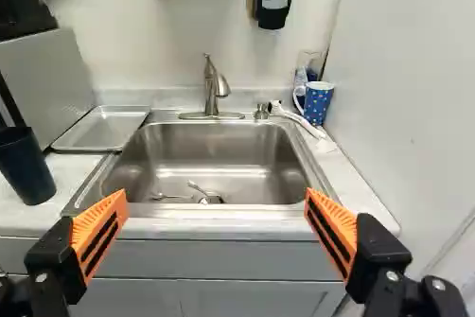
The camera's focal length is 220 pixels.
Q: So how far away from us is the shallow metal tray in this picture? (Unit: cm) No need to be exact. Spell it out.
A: Seventy-seven centimetres.
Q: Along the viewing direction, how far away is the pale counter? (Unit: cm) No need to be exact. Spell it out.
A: Fifty-four centimetres.
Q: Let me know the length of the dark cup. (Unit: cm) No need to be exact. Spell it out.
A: Seventeen centimetres.
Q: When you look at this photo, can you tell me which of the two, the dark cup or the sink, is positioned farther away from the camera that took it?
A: The sink.
